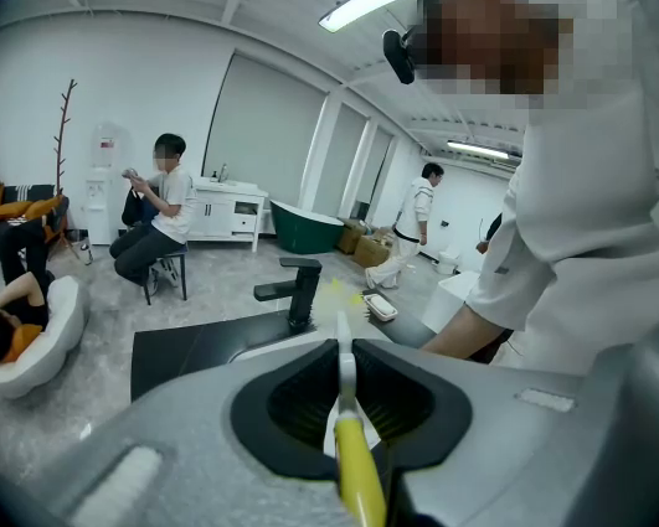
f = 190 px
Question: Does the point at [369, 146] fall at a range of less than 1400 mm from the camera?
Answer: No.

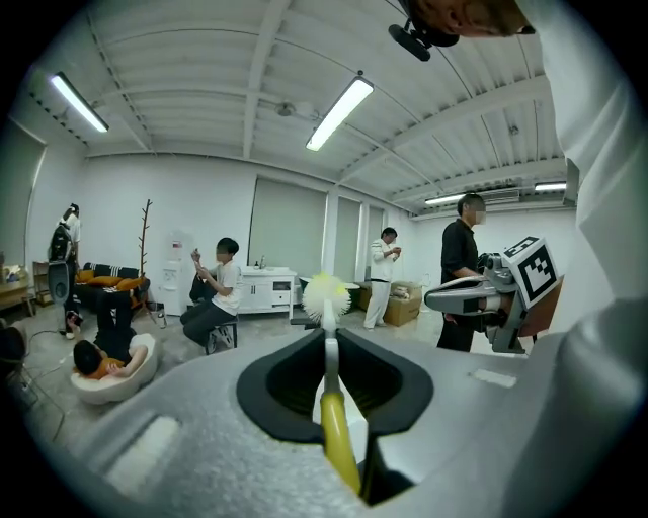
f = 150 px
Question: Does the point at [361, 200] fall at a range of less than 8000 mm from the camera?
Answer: Yes.

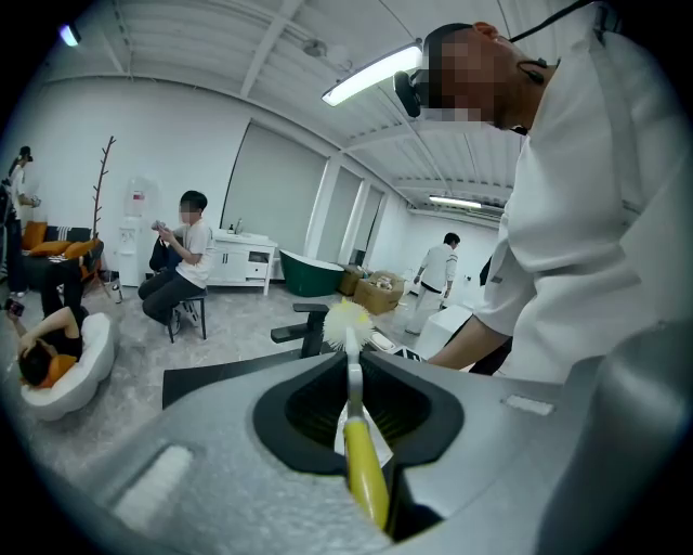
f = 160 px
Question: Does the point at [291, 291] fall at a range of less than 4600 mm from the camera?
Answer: Yes.

